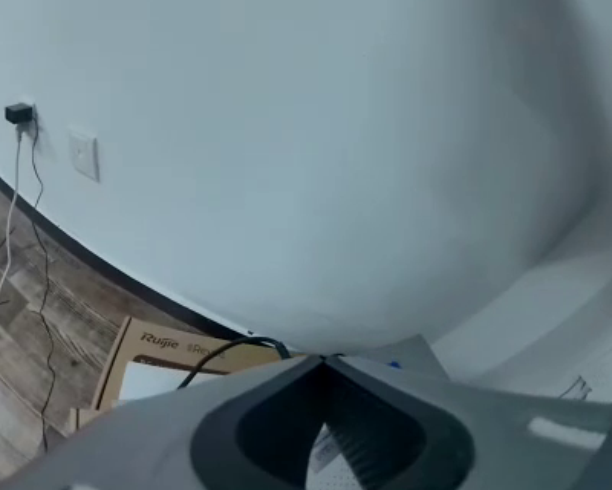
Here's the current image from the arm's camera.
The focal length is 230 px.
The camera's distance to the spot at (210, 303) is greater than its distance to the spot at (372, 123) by 0.25 m.
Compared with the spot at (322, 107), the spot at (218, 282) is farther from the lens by 0.20 m.
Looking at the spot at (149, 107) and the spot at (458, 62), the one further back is the spot at (149, 107).
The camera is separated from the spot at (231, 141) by 0.28 m.
